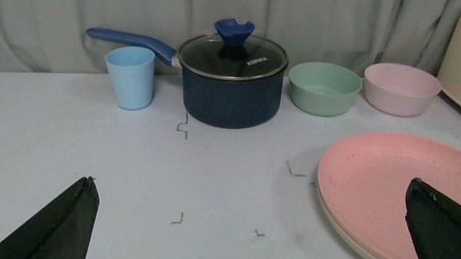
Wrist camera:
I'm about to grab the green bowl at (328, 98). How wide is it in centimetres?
11.4cm
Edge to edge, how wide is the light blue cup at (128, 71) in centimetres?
6.4cm
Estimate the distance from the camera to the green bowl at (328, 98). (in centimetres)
58.0cm
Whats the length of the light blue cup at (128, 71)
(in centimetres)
10.2cm
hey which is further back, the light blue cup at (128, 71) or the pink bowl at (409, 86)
The pink bowl
